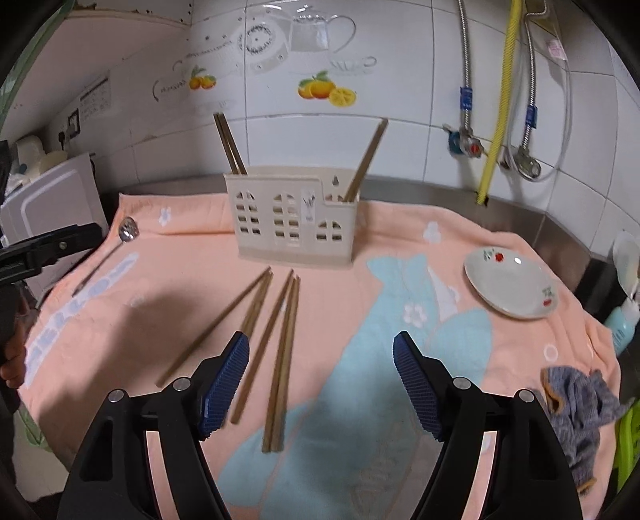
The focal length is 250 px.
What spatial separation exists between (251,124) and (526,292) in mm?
567

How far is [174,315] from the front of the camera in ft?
0.942

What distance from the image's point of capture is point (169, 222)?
18.41 inches

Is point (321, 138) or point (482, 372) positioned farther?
point (321, 138)

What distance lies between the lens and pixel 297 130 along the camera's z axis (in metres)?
0.382

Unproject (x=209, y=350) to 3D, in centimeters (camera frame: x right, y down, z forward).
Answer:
(-12.4, 8.8, 24.9)

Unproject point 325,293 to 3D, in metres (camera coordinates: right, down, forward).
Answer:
(0.009, 0.029, 0.333)

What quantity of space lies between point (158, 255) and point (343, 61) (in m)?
0.487

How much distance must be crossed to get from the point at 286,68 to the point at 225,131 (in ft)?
0.631

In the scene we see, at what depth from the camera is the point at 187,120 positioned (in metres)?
0.378

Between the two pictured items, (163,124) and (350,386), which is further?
(163,124)

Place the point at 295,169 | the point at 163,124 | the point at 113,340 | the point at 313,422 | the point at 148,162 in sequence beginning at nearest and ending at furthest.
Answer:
the point at 313,422 → the point at 113,340 → the point at 295,169 → the point at 163,124 → the point at 148,162

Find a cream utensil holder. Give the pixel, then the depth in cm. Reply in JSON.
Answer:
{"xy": [294, 218], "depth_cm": 33.5}

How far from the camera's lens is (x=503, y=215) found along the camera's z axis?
0.376 meters

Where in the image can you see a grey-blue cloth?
(576,404)

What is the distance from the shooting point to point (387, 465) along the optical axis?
0.154 m

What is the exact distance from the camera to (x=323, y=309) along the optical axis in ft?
1.014

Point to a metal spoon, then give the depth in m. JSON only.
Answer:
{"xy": [108, 256], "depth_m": 0.411}

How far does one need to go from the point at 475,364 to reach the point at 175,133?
0.651 m

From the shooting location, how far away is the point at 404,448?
0.542 ft
